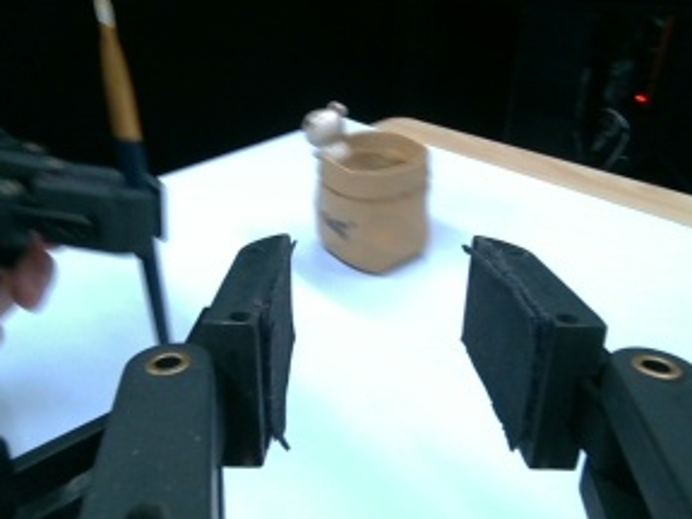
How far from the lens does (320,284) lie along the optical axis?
355 millimetres

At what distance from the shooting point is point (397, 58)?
1.418 meters

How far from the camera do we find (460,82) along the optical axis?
4.977 ft

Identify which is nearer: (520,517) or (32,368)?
(520,517)

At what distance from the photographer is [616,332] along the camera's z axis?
29.7cm

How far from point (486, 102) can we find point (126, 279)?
4.391 ft

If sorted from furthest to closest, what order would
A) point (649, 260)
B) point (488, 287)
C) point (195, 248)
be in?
point (195, 248) → point (649, 260) → point (488, 287)

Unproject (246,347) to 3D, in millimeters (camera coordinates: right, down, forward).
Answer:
(-14, 12, 73)

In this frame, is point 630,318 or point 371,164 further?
point 371,164

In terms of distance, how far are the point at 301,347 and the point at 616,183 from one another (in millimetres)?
365

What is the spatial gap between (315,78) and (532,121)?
67.0cm

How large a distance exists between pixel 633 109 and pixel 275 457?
6.458 ft

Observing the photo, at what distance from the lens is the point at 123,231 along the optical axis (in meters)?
0.178

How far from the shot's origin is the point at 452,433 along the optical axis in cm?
24.4

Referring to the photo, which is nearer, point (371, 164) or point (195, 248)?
point (371, 164)

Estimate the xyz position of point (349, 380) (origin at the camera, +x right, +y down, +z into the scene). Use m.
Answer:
(0.002, 0.064, 0.277)

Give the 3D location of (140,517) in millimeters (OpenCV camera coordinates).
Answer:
(-19, 23, 46)

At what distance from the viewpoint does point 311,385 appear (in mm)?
275

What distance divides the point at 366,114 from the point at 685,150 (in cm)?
103.7

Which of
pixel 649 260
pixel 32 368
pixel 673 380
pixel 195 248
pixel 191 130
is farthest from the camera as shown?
pixel 191 130

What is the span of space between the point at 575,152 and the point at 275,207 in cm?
152.2

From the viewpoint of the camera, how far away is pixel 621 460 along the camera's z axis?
0.070 m

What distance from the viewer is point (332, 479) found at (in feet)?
0.746
